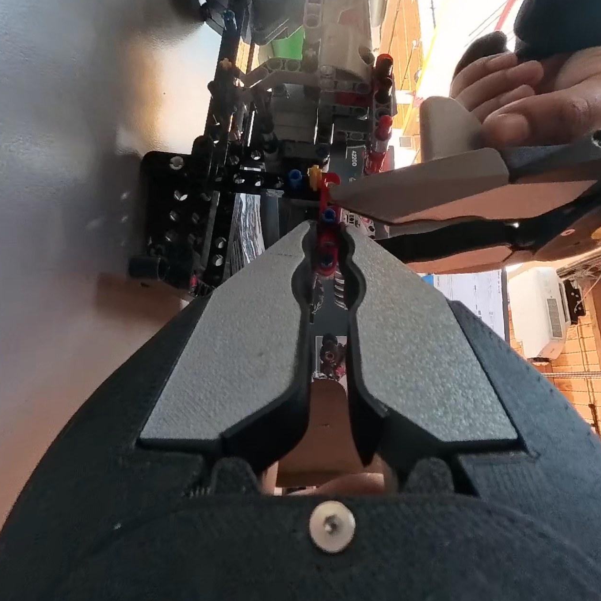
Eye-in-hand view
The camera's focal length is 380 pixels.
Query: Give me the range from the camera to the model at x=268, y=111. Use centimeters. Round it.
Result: 15 centimeters
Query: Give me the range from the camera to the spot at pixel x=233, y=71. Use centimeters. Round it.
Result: 14 centimeters
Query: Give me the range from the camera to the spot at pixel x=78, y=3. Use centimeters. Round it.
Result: 10 centimeters
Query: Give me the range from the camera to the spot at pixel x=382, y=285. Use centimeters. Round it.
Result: 10 centimeters
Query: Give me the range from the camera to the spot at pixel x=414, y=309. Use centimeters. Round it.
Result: 9 centimeters
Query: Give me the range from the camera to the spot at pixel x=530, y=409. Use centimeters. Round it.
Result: 7 centimeters
